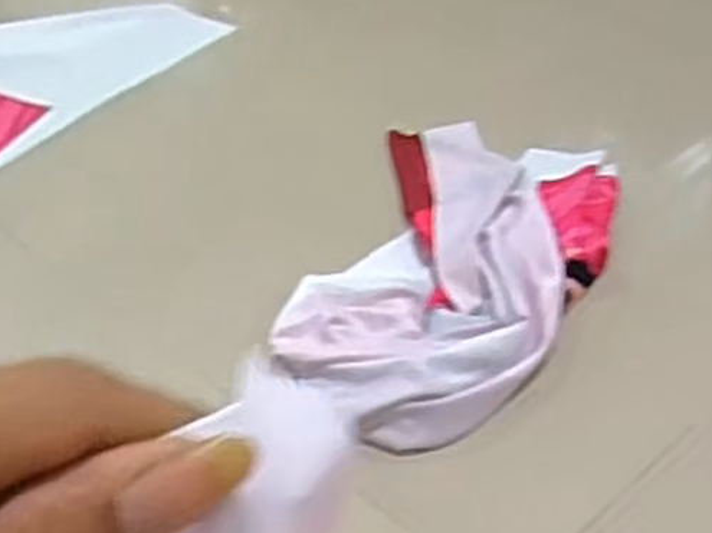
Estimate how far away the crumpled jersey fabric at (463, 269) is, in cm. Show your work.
Edges: (564, 151), (378, 449)
True span ≈ 27.6 cm
Span in pixels = √((564 − 378)² + (449 − 151)²) = 351 px
Focal length ≈ 1130 px
Depth = focal length × true span / span in pixels = 1130 × 27.6 / 351 = 88.9 cm
